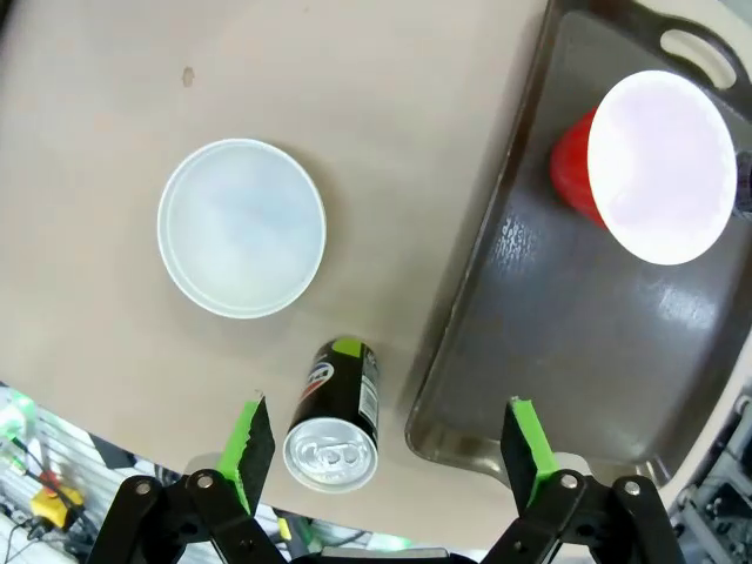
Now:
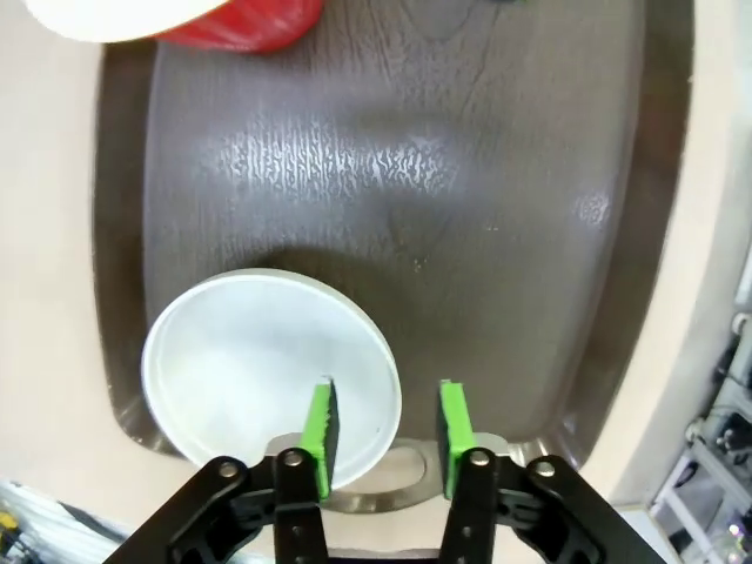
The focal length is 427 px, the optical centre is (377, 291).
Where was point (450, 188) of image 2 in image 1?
[653, 306]
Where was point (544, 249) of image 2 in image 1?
[683, 346]
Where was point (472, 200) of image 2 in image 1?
[660, 314]
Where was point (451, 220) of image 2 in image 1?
[648, 324]
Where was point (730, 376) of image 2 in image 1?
[727, 450]
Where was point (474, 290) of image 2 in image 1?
[646, 364]
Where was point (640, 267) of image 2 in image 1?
[726, 362]
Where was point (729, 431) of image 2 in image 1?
[718, 500]
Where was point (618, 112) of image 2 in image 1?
[735, 272]
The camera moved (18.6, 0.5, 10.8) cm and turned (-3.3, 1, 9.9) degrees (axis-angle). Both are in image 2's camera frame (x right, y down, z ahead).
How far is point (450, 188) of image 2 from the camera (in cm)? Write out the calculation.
In image 1: (653, 306)
Lens distortion: too large to triangulate
Depth by eye ≈ 19.8 cm
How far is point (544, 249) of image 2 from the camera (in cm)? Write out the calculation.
In image 1: (683, 346)
Lens distortion: too large to triangulate
Depth by eye ≈ 21.1 cm
